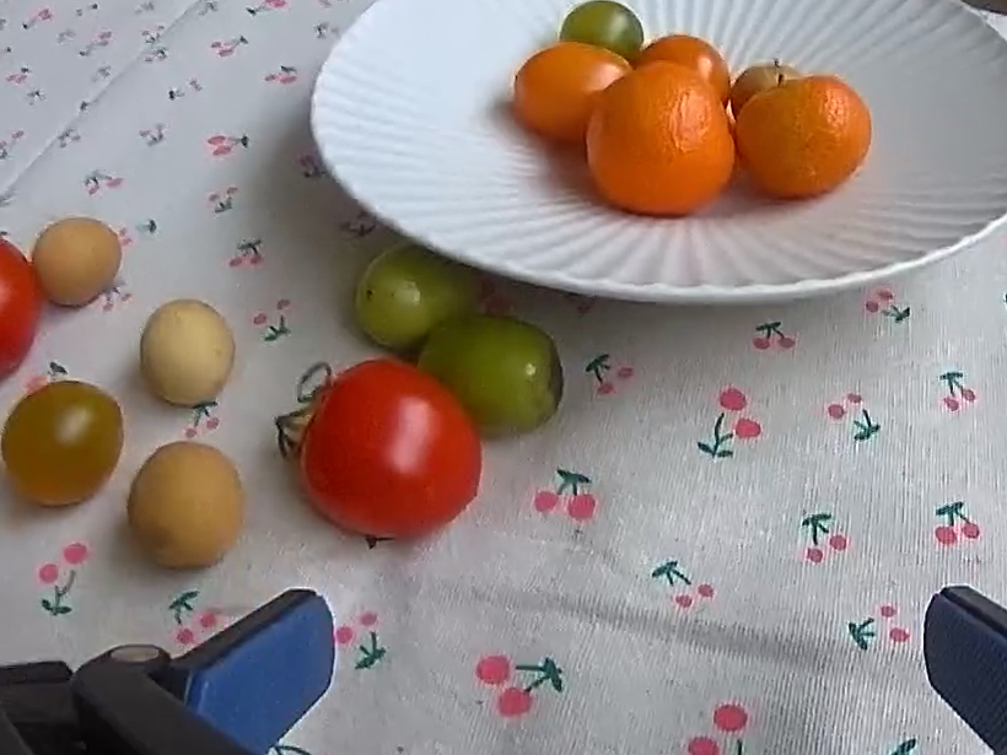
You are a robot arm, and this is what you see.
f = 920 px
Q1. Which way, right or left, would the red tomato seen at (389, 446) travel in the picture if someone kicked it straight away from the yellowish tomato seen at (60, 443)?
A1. right

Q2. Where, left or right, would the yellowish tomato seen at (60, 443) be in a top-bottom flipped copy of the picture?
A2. left

